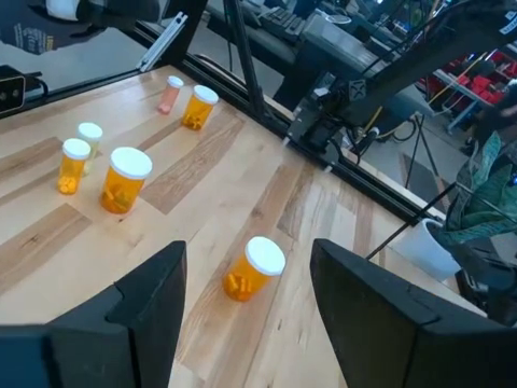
Operator: If every pixel's y is replaced by the image height minus y, which side of the white cap seen at (130, 162) does the small orange bottle seen at (260, 264) land on, right or left?
Robot: right
Operator: After rotating the frame by 180°, which direction from the white cap seen at (130, 162), left or right, would you look to find the small orange bottle seen at (260, 264)?
Robot: left
